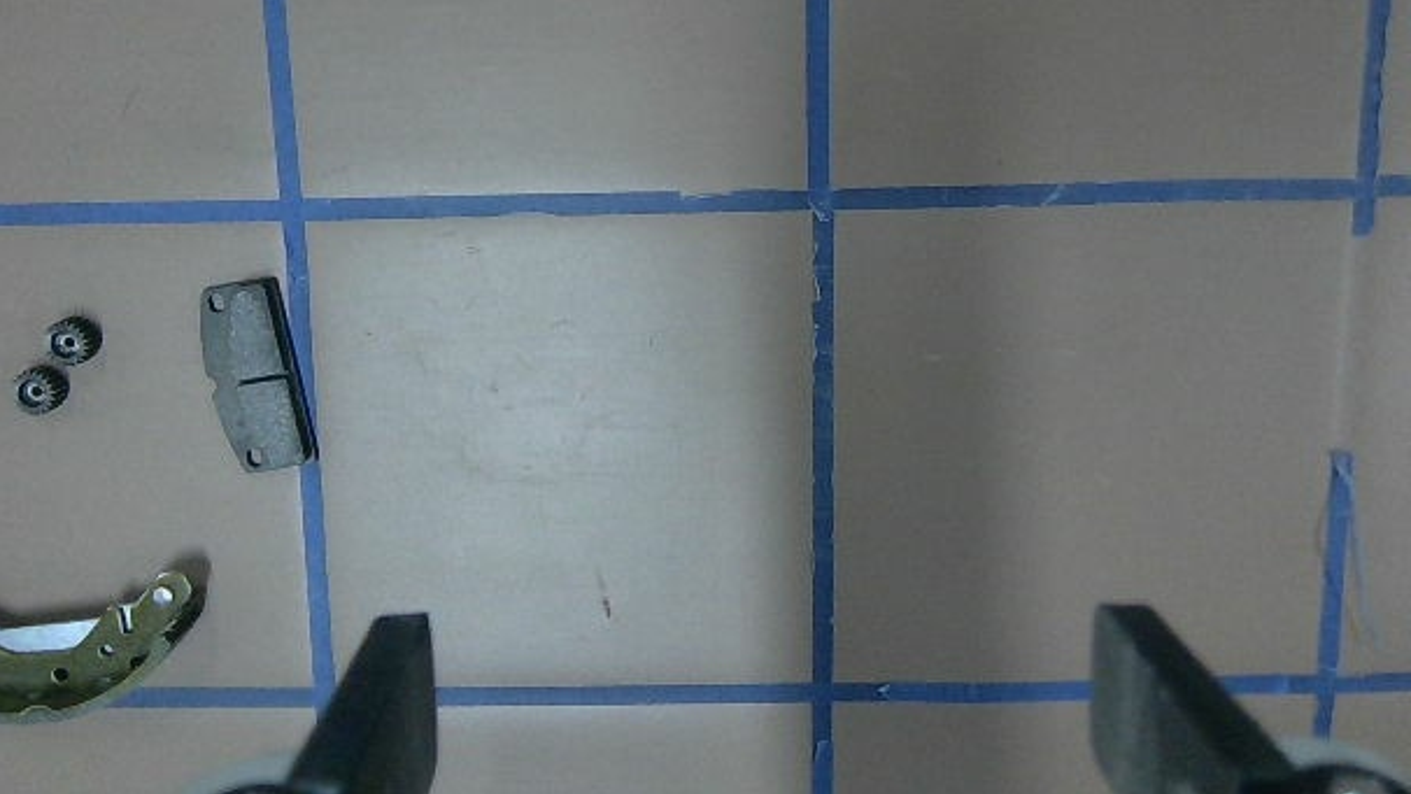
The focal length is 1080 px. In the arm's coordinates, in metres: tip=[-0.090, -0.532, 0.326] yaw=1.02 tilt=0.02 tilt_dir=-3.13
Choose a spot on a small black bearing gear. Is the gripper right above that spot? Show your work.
Small black bearing gear: pixel (73, 338)
Where the gripper would land: (713, 299)
Offset right in the image ≈ -0.292 m
Offset up in the image ≈ -0.010 m
Image right, in the arm's axes = (cos(yaw), sin(yaw)) = (cos(1.02), sin(1.02)) = (0.523, 0.852)
Image up, in the arm's axes = (-sin(yaw), cos(yaw)) = (-0.852, 0.523)
Move = offset right × image right + offset up × image up = -0.292 × (0.523, 0.852) + (-0.010) × (-0.852, 0.523) = (-0.144, -0.254) m
Goal = tip + move = (-0.090, -0.532) + (-0.144, -0.254) = (-0.234, -0.786) m
Distance to move = √((-0.144)² + (-0.254)²) = 0.292 m
Lined up (within 0.02 m)? 0.292 ≥ 0.02, so no
